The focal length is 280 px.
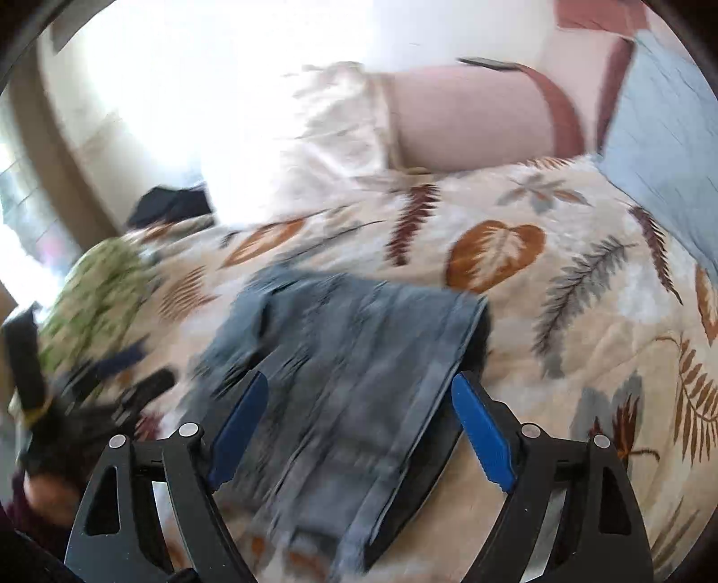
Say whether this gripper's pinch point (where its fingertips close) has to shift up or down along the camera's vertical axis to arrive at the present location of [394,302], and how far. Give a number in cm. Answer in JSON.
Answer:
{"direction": "up", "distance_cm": 3.4}

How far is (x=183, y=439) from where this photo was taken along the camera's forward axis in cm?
6.2

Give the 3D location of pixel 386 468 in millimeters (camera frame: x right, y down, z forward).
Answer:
(18, 105, 145)

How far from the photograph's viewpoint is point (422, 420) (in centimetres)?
16.0

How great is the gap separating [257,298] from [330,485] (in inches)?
5.90

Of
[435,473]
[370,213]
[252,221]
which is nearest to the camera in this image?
[435,473]

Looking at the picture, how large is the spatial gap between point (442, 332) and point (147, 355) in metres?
0.434

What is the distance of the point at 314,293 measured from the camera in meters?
0.212

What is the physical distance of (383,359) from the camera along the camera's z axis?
174 millimetres

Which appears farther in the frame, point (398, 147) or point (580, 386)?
point (398, 147)

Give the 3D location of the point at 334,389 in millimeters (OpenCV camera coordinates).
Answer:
(-15, 61, 179)

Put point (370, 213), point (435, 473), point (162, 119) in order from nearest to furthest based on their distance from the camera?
point (435, 473) → point (370, 213) → point (162, 119)

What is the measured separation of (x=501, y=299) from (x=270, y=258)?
0.333m

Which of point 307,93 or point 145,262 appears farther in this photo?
point 145,262

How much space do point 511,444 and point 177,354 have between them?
400 mm

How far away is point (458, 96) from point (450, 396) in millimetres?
537

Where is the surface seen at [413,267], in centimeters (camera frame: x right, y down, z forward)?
(6.5, -3.5, 30.7)

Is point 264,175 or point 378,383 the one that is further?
point 264,175

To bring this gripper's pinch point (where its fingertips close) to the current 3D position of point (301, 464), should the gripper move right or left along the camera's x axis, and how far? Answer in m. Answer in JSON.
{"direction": "left", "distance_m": 0.035}

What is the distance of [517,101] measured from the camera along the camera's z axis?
1.236 feet

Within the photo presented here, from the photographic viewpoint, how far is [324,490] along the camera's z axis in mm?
133

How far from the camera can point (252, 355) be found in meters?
0.189

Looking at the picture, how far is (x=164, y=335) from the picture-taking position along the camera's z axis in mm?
365

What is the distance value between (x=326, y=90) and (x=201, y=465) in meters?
0.584

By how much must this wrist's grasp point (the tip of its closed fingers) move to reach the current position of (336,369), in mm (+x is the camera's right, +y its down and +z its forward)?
(-15, 13, 57)

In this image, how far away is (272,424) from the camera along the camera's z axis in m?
0.161

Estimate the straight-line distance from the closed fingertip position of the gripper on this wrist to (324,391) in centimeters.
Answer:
6.1
